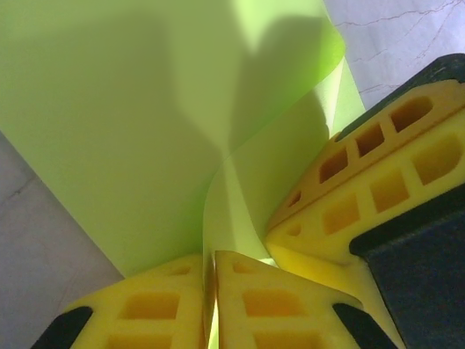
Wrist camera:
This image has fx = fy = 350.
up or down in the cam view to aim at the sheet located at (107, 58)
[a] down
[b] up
[b]
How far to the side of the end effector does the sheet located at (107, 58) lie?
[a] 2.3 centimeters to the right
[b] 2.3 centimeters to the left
[b]
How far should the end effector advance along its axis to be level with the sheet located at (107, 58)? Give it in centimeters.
0.9 centimeters
